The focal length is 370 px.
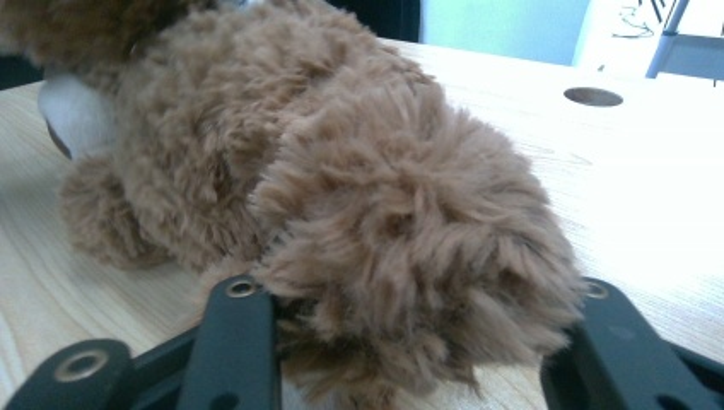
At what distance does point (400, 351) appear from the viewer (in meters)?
0.070

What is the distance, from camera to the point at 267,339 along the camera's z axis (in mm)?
62

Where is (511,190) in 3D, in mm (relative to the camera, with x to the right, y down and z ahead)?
(30, -3, 74)

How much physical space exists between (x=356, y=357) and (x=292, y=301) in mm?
17

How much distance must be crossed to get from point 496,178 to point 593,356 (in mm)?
35

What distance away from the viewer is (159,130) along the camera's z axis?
0.423ft

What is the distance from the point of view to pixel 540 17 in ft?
5.155

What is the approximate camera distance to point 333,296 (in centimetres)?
7.2

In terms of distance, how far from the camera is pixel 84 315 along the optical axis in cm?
16.9

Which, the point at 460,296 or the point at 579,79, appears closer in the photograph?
the point at 460,296

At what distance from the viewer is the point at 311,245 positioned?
0.072 metres

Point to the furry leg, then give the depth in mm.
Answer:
[402,231], 70 mm

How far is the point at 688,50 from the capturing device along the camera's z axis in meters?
1.433

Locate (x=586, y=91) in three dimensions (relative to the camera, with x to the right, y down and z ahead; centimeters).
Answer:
(22.4, -11.2, 36.6)

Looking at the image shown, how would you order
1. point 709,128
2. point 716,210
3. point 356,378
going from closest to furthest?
1. point 356,378
2. point 716,210
3. point 709,128

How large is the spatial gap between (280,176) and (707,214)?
25.2 centimetres

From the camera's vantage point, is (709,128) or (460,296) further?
(709,128)

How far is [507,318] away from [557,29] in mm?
1902
